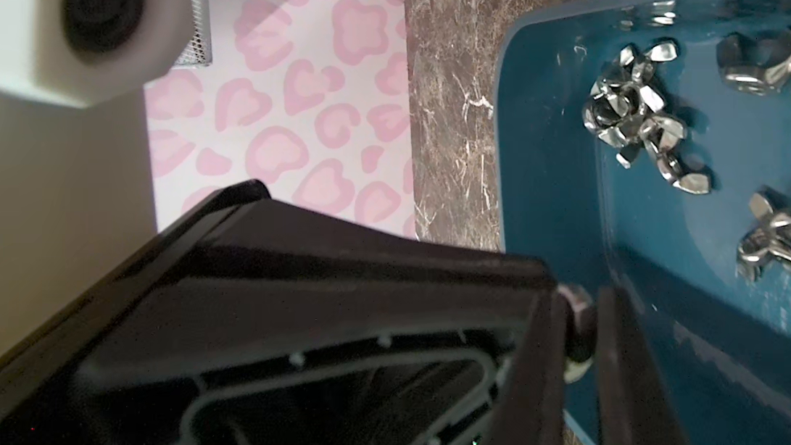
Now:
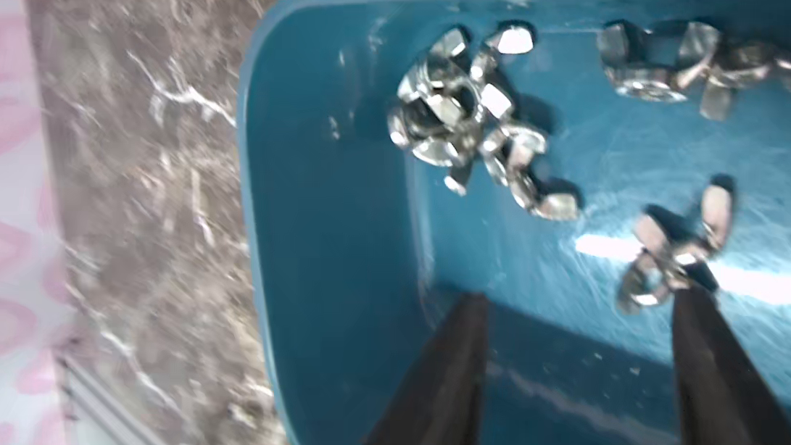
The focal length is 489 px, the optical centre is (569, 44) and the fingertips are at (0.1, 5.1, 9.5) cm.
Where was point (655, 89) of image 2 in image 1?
[756, 85]
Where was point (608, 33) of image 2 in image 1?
[725, 42]
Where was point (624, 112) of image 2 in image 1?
[744, 109]
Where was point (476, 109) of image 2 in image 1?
[640, 105]
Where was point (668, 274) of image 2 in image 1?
[775, 244]
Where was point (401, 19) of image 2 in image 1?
[591, 37]
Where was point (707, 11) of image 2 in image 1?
out of view
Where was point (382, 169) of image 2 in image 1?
[579, 148]
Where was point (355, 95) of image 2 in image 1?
[565, 94]
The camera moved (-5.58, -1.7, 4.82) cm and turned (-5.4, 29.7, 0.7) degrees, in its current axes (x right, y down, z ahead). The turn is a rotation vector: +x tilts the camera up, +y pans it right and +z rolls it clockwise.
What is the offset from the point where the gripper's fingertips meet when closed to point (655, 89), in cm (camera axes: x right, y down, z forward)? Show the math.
In image 1: (756, 85)
Lens distortion: small
Corrected for the turn = (756, 85) rotated by (5.4, -29.7, -0.7) degrees = (493, 36)
Disparity in x = 493 - 655 = -162 px
Pixels from centre = 493 - 569 = -76 px
Depth = (focal length · move right - pixels from centre · move ahead) / disparity = (489 · (-5.58) - (-76) · 4.82) / (-162) = (-2728.62 - (-366.32)) / (-162) = -2362.3 / (-162) = 14.6 cm
Right of the camera = (x - centre x) · depth / focal length = (655 - 569) · 14.6 / 489 = 2.6 cm
Down from the camera = (y - centre y) · depth / focal length = (89 - 44) · 14.6 / 489 = 1.3 cm
From the fingertips = (right, down, depth) - fingertips = (2.6, 1.3, 14.6) - (0.1, 5.1, 9.5) = (2.5, -3.8, 5.1) cm
Between the fingers? no
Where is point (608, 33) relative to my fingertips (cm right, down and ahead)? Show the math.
In image 1: (725, 42)
Lens distortion: small
Corrected for the turn = (725, 42) rotated by (5.4, -29.7, -0.7) degrees = (465, -5)
Disparity in x = 465 - 608 = -143 px
Pixels from centre = 465 - 569 = -104 px
Depth = (focal length · move right - pixels from centre · move ahead) / disparity = (489 · (-5.58) - (-104) · 4.82) / (-143) = (-2728.62 - (-501.28)) / (-143) = -2227.34 / (-143) = 15.6 cm
Right of the camera = (x - centre x) · depth / focal length = (608 - 569) · 15.6 / 489 = 1.2 cm
Down from the camera = (y - centre y) · depth / focal length = (33 - 44) · 15.6 / 489 = -0.4 cm
From the fingertips = (right, down, depth) - fingertips = (1.2, -0.4, 15.6) - (0.1, 5.1, 9.5) = (1.1, -5.5, 6.1) cm
Between the fingers? no
